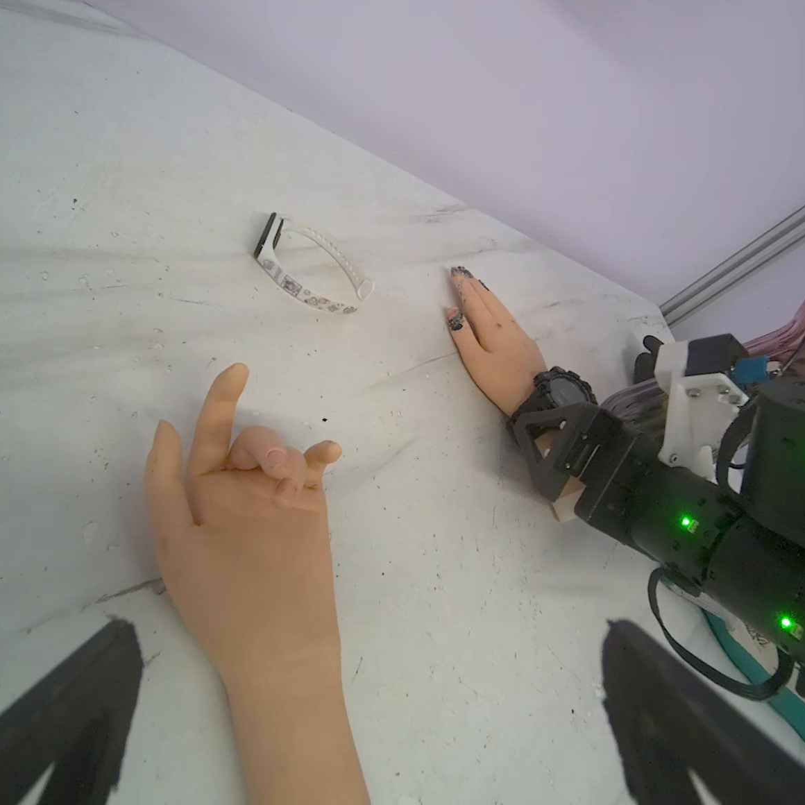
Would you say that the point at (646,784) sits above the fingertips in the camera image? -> no
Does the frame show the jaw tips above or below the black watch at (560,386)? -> below
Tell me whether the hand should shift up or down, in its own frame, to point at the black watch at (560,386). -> down
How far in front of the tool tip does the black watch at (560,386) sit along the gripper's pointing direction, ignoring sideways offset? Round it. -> 28 centimetres
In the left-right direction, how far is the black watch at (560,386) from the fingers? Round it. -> 15 centimetres to the right
